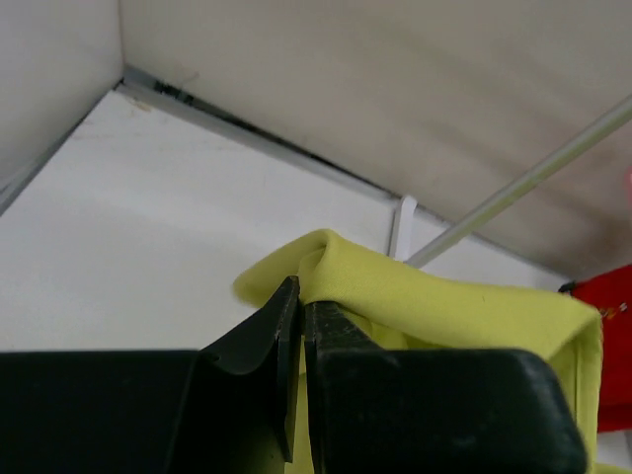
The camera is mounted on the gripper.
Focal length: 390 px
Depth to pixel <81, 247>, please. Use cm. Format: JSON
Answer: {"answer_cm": 48.9}
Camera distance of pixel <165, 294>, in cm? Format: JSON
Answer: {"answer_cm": 50.0}
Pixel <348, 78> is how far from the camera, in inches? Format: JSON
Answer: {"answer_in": 24.2}
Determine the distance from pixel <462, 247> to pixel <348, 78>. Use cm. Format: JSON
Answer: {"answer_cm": 40.1}
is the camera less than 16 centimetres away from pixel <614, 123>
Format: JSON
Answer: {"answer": false}
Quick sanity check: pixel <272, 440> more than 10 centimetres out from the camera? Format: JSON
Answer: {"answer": false}
